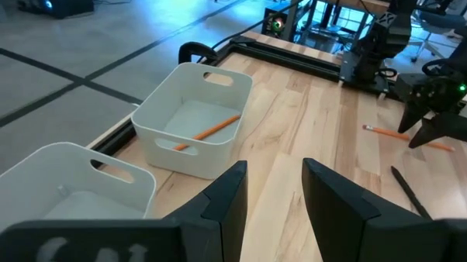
- TCP to the white bin near column 190, row 104 along tool axis: 384 mm
- the orange pencil near column 212, row 130 distance (gripper tips): 340 mm
